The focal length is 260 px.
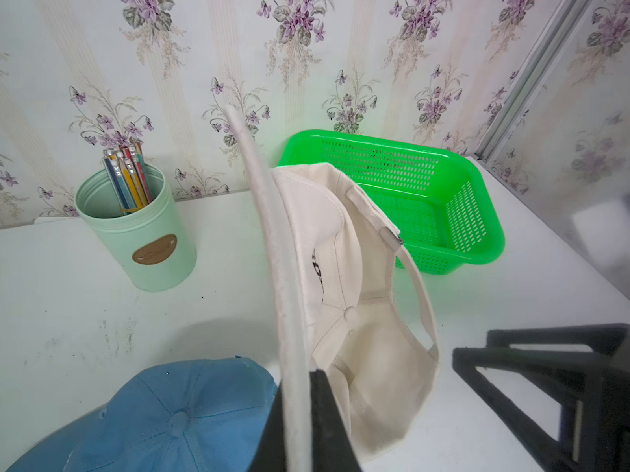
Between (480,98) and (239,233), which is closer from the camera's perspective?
(239,233)

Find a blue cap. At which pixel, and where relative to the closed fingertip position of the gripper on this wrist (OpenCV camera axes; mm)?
(163, 416), offset (-126, 94, 127)

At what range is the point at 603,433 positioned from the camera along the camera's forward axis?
120 millimetres

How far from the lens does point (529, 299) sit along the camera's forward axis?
46.5 centimetres

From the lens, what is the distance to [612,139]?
1.779 feet

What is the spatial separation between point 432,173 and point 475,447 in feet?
1.443

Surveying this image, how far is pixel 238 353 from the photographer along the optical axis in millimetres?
370

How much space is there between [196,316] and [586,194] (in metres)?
0.817

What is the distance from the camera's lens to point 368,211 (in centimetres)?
21.8

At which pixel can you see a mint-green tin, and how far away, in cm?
(138, 240), 32.9 cm

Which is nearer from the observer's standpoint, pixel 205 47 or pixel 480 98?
pixel 205 47

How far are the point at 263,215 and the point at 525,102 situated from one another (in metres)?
0.835

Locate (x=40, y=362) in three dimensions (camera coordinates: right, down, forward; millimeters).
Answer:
(-362, 156, 339)

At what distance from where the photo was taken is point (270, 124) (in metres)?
0.529

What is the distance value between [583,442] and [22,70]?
66.0 cm

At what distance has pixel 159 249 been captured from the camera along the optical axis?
0.356 m

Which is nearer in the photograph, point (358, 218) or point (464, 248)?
point (358, 218)

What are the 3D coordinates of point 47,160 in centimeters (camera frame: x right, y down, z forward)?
(-46.2, -12.3, 44.1)

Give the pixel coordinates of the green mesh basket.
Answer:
(465, 221)

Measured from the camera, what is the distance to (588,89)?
559 mm
